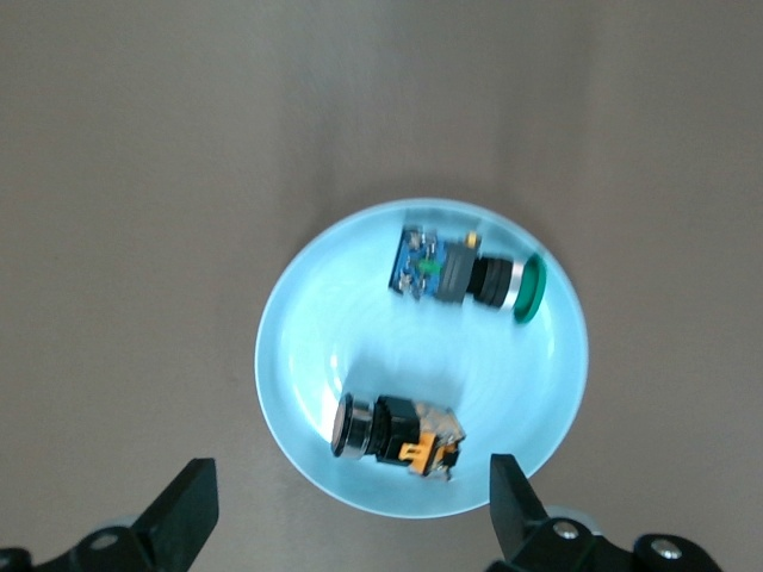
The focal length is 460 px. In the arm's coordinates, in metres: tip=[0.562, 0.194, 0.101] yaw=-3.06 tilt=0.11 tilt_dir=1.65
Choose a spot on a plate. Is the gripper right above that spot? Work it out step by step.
Plate: pixel (346, 346)
Going straight down, the gripper lands at: (367, 359)
Offset right in the picture ≈ -0.012 m
Offset up in the picture ≈ 0.009 m
Picture right, in the arm's axes = (cos(yaw), sin(yaw)) = (cos(-3.06), sin(-3.06)) = (-0.997, -0.082)
Picture up, in the arm's axes = (-sin(yaw), cos(yaw)) = (0.082, -0.997)
Move = offset right × picture right + offset up × picture up = -0.012 × (-0.997, -0.082) + 0.009 × (0.082, -0.997) = (0.013, -0.008) m
Target = tip + move = (0.562, 0.194) + (0.013, -0.008) = (0.575, 0.186) m
Length of the move = √(0.013² + (-0.008)²) = 0.015 m
Lined up (within 0.02 m)? 0.015 < 0.02, so yes
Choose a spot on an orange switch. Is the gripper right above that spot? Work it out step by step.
Orange switch: pixel (397, 434)
Going straight down, the gripper lands at: (367, 359)
Offset right in the picture ≈ 0.016 m
Offset up in the picture ≈ -0.028 m
Picture right, in the arm's axes = (cos(yaw), sin(yaw)) = (cos(-3.06), sin(-3.06)) = (-0.997, -0.082)
Picture up, in the arm's axes = (-sin(yaw), cos(yaw)) = (0.082, -0.997)
Move = offset right × picture right + offset up × picture up = 0.016 × (-0.997, -0.082) + (-0.028) × (0.082, -0.997) = (-0.018, 0.027) m
Target = tip + move = (0.562, 0.194) + (-0.018, 0.027) = (0.544, 0.221) m
Length of the move = √((-0.018)² + 0.027²) = 0.032 m
Lined up (within 0.02 m)? 0.032 ≥ 0.02, so no
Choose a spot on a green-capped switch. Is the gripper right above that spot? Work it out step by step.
Green-capped switch: pixel (467, 274)
Going straight down, the gripper lands at: (367, 359)
Offset right in the picture ≈ 0.054 m
Offset up in the picture ≈ 0.055 m
Picture right, in the arm's axes = (cos(yaw), sin(yaw)) = (cos(-3.06), sin(-3.06)) = (-0.997, -0.082)
Picture up, in the arm's axes = (-sin(yaw), cos(yaw)) = (0.082, -0.997)
Move = offset right × picture right + offset up × picture up = 0.054 × (-0.997, -0.082) + 0.055 × (0.082, -0.997) = (-0.049, -0.059) m
Target = tip + move = (0.562, 0.194) + (-0.049, -0.059) = (0.513, 0.135) m
Length of the move = √((-0.049)² + (-0.059)²) = 0.077 m
Lined up (within 0.02 m)? 0.077 ≥ 0.02, so no
